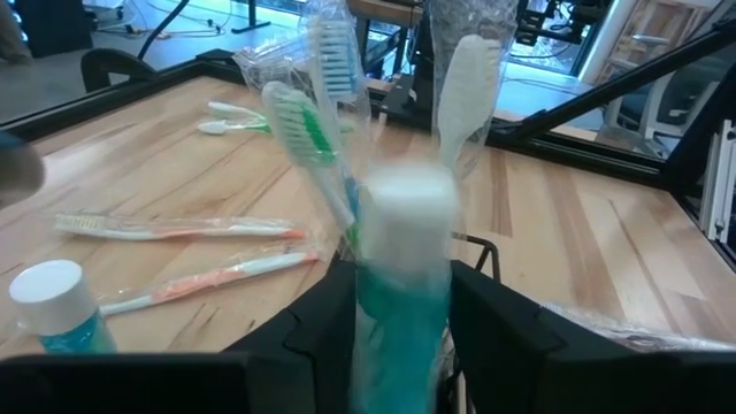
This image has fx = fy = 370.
[request] sideways move needed to align with the upright teal tube at (400, 301)?
[reply] Left by 0.2 cm.
